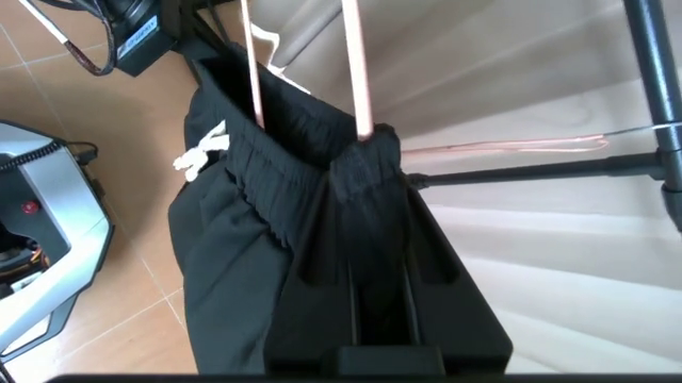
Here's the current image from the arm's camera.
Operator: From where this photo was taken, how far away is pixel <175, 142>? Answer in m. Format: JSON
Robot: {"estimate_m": 1.160}
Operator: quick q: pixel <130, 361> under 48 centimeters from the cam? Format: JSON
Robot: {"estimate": false}
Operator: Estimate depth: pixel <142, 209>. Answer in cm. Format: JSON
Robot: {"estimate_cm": 112.0}
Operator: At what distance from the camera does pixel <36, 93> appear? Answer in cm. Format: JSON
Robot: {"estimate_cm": 96.9}
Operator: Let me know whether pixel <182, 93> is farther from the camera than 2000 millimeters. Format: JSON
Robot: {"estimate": false}
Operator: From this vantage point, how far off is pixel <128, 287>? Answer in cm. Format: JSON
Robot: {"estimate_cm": 110.6}
